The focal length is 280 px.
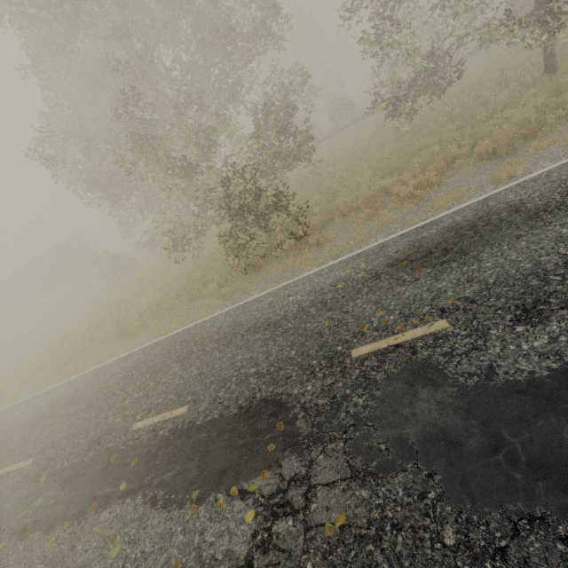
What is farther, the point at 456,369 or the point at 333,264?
the point at 333,264

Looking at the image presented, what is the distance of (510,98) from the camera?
11.1 metres

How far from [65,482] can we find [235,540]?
4.78m

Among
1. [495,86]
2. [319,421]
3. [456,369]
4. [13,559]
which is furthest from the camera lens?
[495,86]

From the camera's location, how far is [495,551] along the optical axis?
2.38 m

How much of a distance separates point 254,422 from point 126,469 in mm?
2787

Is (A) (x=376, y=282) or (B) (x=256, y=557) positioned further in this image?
(A) (x=376, y=282)

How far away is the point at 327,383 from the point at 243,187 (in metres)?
6.77

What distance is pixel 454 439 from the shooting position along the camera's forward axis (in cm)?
311

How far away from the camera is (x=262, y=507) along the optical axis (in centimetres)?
357

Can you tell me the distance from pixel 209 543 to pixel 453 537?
283 cm

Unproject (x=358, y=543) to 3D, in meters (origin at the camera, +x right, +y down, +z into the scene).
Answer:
(0.75, 2.60, 2.85)

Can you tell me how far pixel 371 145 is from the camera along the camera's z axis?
16859mm

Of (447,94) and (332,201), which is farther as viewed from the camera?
(447,94)

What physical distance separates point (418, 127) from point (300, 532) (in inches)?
705

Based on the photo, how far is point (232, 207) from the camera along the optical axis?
9.09m

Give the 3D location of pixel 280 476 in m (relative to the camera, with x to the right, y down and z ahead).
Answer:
(-0.05, 2.54, 3.76)

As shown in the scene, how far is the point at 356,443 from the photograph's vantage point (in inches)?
142

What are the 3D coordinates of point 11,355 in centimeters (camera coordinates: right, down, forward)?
(-1983, 519, 2064)

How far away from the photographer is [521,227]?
17.0 ft

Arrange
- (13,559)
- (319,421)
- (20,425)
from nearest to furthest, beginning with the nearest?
(319,421)
(13,559)
(20,425)

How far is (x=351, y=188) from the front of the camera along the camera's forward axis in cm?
1239
